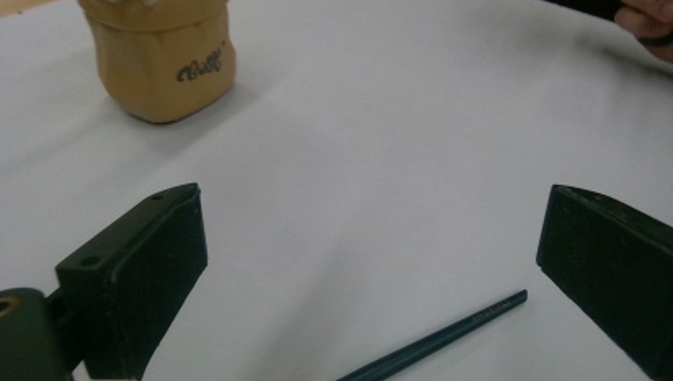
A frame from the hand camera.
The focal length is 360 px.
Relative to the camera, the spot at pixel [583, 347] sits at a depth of 0.166 m.
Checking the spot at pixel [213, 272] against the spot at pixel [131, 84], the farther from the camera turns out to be the spot at pixel [131, 84].
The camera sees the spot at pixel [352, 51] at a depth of 0.309 m.
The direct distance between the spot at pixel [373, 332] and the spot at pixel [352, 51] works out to 0.238 m.
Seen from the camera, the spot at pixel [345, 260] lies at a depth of 0.180 m.
